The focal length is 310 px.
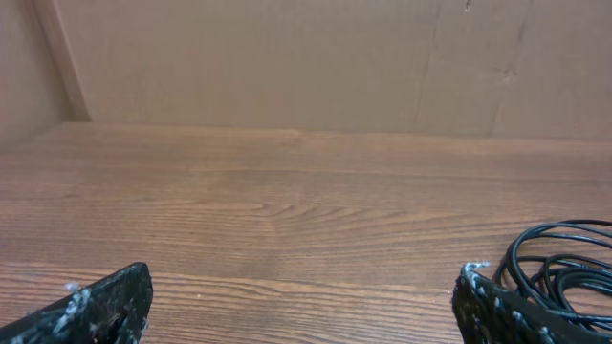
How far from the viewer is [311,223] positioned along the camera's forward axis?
37.5cm

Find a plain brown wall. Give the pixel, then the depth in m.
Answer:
[288,57], 0.561 m

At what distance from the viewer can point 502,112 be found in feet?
1.910

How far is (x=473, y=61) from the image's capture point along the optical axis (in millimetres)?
541

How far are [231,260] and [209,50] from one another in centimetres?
41.1

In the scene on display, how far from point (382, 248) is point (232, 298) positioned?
164 mm

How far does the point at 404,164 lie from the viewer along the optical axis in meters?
0.496

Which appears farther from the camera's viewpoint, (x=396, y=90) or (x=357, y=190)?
(x=396, y=90)

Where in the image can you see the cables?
(559, 258)

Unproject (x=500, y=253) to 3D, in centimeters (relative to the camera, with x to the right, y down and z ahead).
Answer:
(20.9, 8.8, 33.3)

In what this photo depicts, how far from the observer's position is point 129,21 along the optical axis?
1.826 ft

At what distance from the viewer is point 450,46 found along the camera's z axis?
0.532m

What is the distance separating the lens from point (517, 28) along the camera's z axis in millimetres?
511

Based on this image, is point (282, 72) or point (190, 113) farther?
point (190, 113)

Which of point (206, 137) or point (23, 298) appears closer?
point (23, 298)

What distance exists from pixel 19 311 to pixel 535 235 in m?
0.523

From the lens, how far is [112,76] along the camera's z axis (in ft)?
1.997

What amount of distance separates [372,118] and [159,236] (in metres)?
0.427

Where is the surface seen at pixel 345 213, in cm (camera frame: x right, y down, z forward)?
(4.8, 5.2, 39.2)
